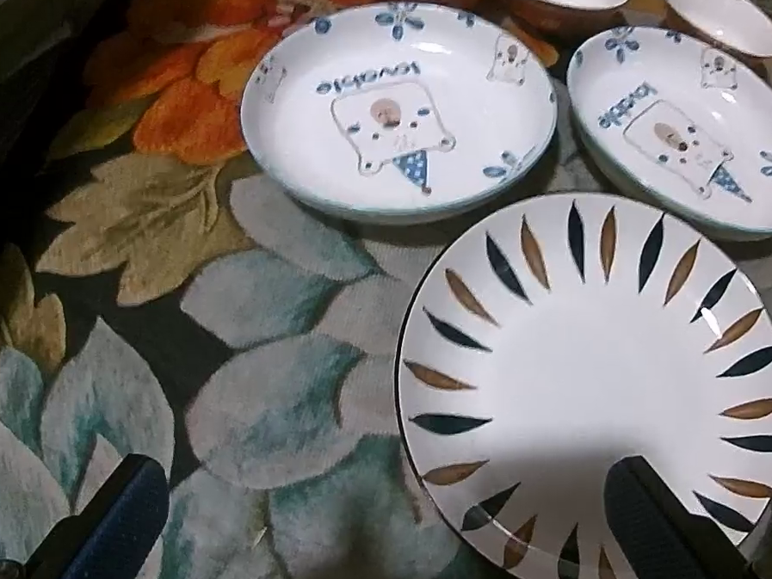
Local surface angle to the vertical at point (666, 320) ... 80°
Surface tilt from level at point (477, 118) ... 4°
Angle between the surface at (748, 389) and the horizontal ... 38°
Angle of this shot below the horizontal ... 61°
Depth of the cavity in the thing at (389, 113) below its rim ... 3cm
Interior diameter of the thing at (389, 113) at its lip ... 18cm
